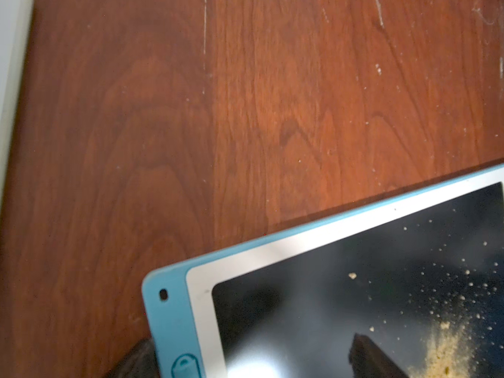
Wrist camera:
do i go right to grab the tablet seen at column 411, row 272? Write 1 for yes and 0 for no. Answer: 1
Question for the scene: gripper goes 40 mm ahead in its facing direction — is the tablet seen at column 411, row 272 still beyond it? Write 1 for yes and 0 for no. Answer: 1
